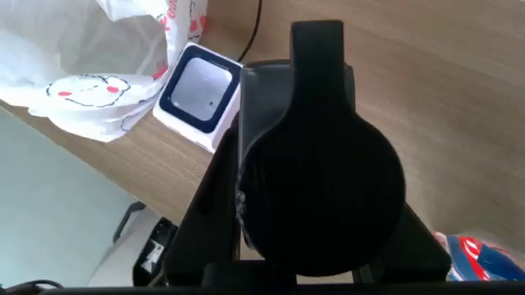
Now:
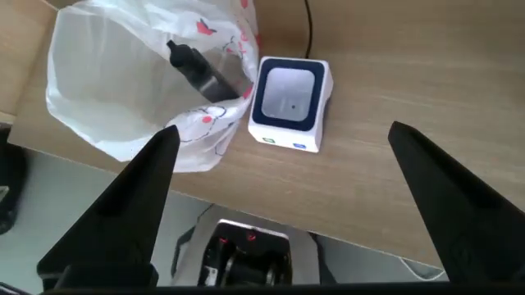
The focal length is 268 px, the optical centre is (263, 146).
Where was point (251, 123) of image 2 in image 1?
[156, 107]
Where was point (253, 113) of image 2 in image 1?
[161, 98]
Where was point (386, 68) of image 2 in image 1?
hidden
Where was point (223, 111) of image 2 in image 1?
[127, 85]
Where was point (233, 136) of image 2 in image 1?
[145, 114]
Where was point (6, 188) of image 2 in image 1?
out of view
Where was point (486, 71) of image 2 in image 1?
[403, 125]
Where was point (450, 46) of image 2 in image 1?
[381, 89]
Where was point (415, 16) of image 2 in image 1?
[361, 48]
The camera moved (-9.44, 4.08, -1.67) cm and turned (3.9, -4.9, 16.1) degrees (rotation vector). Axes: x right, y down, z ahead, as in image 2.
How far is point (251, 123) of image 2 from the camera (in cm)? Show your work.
Same point in image 1: (156, 107)
Lens distortion: small
Corrected for the turn = (156, 107) rotated by (-3.9, 4.9, -16.1) degrees = (178, 153)
Parallax in x = 178 − 251 = -73 px
Pixels from centre = 178 − 263 = -85 px
Depth = (focal length × move right − pixels from centre × move ahead) ÷ parallax = (268 × (-9.44) − (-85) × (-1.67)) ÷ (-73) = (-2529.92 − 141.95) ÷ (-73) = -2671.87 ÷ (-73) = 36.6 cm
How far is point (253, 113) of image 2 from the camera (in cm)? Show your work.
Same point in image 1: (161, 98)
Lens distortion: small
Corrected for the turn = (161, 98) rotated by (-3.9, 4.9, -16.1) degrees = (180, 143)
Parallax in x = 180 − 253 = -73 px
Pixels from centre = 180 − 263 = -83 px
Depth = (focal length × move right − pixels from centre × move ahead) ÷ parallax = (268 × (-9.44) − (-83) × (-1.67)) ÷ (-73) = (-2529.92 − 138.61) ÷ (-73) = -2668.53 ÷ (-73) = 36.6 cm
